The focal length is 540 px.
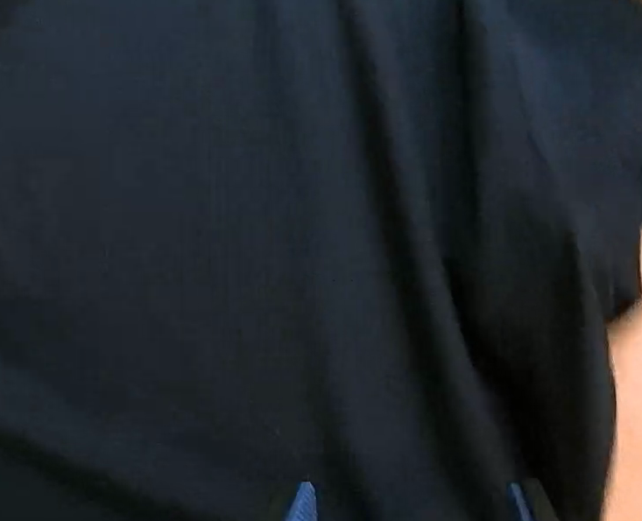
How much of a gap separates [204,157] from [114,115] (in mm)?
48

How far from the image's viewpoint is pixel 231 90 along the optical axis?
188 millimetres

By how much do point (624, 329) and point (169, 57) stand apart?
7.49 inches

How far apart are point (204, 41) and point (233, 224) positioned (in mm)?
87

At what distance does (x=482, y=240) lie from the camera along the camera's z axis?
142 mm

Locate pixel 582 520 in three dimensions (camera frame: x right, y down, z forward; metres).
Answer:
(0.064, 0.064, 0.109)

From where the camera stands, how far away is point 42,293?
0.167m

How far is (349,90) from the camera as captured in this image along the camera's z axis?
17.8cm

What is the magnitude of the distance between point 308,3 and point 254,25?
23 mm

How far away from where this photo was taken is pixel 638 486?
110 millimetres

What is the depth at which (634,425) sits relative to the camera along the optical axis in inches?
4.59

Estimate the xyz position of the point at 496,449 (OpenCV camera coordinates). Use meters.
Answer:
(0.044, 0.048, 0.124)

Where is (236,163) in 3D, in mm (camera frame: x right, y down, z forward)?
(-28, -32, 174)

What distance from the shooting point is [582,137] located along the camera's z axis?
0.155 m

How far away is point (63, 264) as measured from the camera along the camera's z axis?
170 millimetres

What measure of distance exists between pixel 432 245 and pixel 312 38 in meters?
0.098

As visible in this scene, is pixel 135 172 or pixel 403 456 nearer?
pixel 403 456

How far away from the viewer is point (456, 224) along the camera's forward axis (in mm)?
150

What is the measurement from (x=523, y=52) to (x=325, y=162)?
3.21 inches
